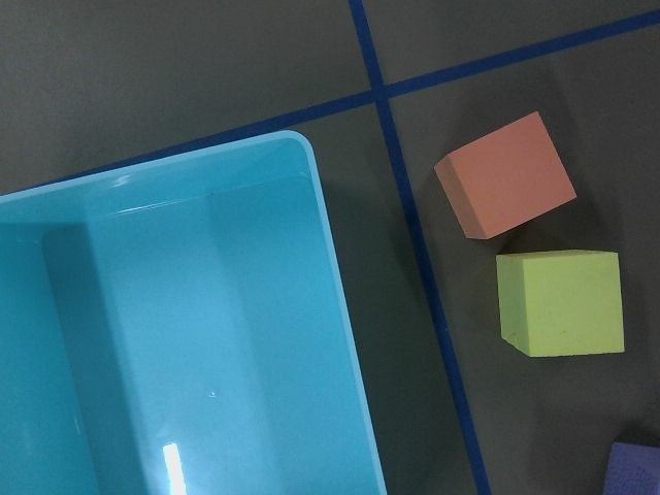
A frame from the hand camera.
> Is the orange cube at [500, 180] narrow enough to fit between the fingers when they open to 0.05 metres? Yes or no?
no
> Which direction in the image, down or up, should the orange cube at [500, 180] be moved toward the turquoise bin at [179, 360]?
down
> Which horizontal direction in the frame leads the orange cube at [500, 180] to the turquoise bin at [179, 360]?
left
